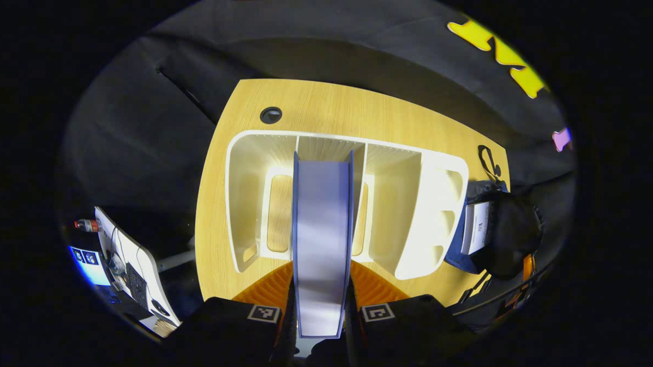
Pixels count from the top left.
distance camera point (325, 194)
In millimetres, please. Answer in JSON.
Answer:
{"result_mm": 113}
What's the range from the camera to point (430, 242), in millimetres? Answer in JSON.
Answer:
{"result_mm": 221}
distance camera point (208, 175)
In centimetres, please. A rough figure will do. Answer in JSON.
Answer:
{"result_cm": 33}
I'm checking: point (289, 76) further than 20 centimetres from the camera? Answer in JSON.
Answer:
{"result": true}
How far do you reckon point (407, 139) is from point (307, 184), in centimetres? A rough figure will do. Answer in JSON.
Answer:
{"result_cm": 40}
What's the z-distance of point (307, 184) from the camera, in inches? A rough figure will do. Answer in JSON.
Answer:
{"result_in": 4}
